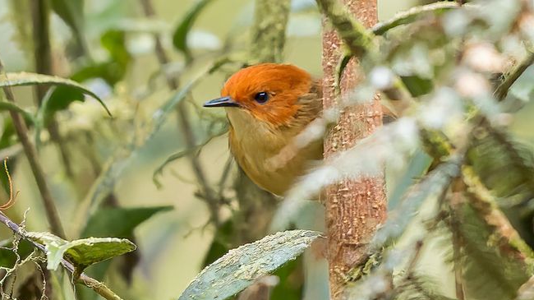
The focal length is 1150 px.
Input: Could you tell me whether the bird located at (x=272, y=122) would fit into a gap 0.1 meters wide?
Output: yes
